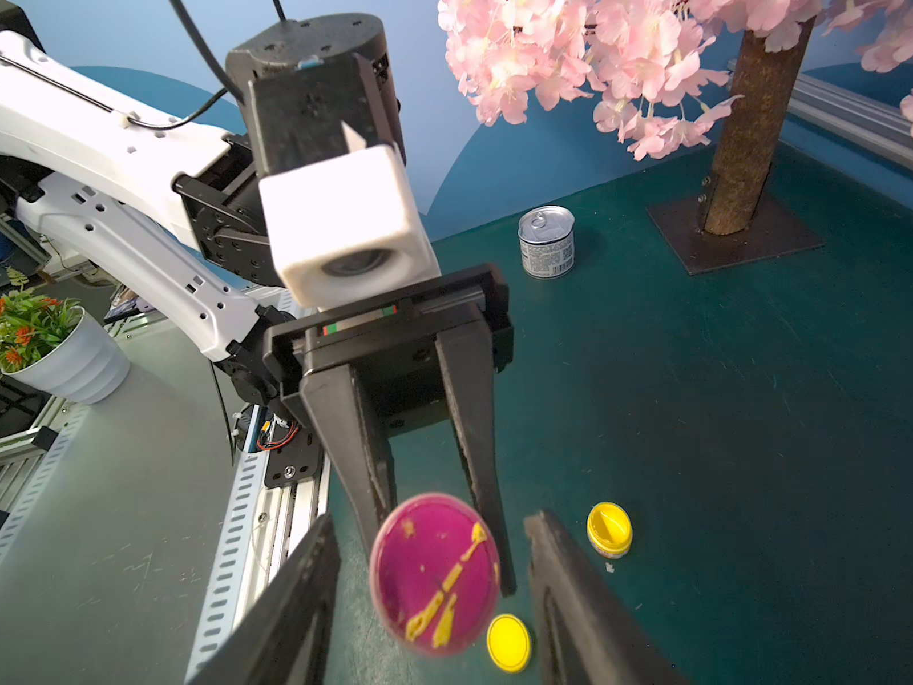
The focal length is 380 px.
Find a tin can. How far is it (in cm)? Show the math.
Position in the image: (545, 226)
Endpoints: (546, 206), (546, 278)
Size in the image = 278 − 206 = 72 px
Actual size ≈ 9.8 cm
Distance = focal length × actual size / size in the image = 380 × 9.8 / 72 = 51.7 cm
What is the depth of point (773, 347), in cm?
39.2
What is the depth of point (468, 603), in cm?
9.2
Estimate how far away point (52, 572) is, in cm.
47.8
